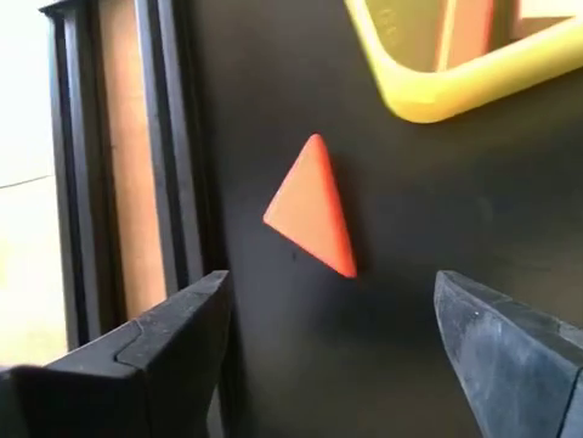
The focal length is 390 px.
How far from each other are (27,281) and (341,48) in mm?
192

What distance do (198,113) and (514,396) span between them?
0.180 m

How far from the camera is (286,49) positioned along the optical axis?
19.4cm

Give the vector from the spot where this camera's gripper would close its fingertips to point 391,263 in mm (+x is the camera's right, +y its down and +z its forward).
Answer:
(31, 0, 64)

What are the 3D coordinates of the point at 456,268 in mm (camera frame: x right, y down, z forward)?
(70, 21, 164)

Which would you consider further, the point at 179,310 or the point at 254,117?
the point at 254,117

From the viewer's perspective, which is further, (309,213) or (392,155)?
(392,155)

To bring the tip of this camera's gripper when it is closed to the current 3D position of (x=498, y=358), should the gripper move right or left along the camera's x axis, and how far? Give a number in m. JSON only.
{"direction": "right", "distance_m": 0.028}

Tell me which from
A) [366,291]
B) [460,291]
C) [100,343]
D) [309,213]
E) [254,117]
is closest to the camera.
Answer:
[100,343]

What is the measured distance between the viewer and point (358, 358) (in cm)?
17.1

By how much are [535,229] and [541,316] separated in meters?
0.099

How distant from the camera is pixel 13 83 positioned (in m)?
0.214

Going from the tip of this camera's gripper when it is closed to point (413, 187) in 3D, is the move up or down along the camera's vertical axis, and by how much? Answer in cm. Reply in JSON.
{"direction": "up", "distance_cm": 3.4}

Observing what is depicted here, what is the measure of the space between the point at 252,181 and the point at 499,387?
0.141 metres

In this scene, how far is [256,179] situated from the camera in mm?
192

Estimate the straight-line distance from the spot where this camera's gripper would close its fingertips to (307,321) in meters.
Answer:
0.075

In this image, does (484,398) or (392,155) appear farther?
(392,155)

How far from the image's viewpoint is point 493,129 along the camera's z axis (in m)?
0.167

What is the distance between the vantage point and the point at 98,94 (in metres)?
0.205

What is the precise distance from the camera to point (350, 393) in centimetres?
17.1

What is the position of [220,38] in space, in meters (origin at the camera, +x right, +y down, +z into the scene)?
(-0.036, -0.092, 0.201)

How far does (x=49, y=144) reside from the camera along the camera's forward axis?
20.3cm

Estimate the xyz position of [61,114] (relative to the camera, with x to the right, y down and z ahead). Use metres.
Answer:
(-0.117, -0.053, 0.203)

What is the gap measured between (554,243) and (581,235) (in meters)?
0.011

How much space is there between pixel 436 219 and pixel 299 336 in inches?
3.17

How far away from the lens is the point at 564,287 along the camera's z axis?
0.155 metres

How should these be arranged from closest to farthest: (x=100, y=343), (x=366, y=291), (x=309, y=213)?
(x=100, y=343), (x=309, y=213), (x=366, y=291)
